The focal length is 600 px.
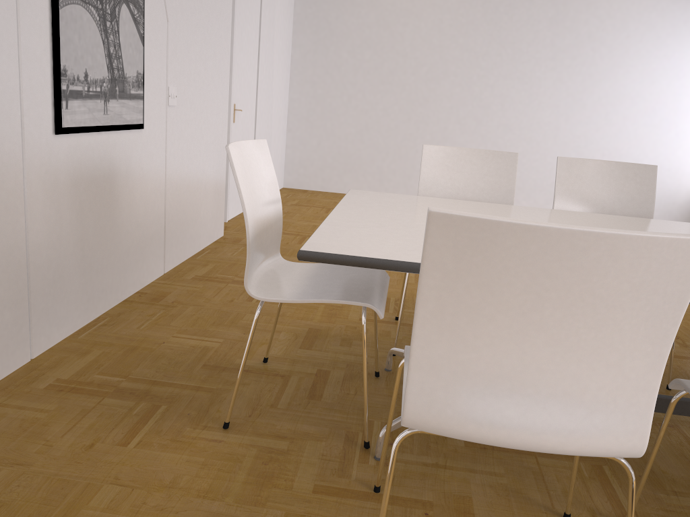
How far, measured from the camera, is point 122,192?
117 inches

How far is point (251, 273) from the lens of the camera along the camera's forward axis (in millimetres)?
2053

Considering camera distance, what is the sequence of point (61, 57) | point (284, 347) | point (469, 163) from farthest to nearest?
point (469, 163), point (284, 347), point (61, 57)

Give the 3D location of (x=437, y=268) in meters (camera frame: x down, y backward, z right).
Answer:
(0.04, -1.07, 0.17)

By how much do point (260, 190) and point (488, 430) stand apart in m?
1.28

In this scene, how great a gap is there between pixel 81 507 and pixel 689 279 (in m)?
1.53

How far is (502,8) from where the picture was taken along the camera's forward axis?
6853 millimetres

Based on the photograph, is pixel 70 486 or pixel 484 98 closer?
pixel 70 486

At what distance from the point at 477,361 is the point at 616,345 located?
0.82ft

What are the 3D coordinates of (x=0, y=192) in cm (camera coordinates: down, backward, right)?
(-19, -208, -120)

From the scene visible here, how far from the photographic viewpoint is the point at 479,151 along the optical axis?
9.85 ft

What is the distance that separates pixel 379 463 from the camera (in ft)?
6.16

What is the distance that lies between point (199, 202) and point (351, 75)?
146 inches

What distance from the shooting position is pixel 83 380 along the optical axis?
7.35 feet

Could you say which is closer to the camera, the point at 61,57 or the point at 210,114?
the point at 61,57

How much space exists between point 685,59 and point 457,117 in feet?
8.51

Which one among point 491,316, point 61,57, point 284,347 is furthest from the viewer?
point 284,347

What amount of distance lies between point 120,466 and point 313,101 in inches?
239

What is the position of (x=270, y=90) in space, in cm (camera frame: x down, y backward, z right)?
(-167, -642, -80)

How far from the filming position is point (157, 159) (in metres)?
3.35

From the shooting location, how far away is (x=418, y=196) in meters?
2.61

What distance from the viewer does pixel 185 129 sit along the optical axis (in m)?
3.71

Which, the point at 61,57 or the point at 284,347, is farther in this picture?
the point at 284,347
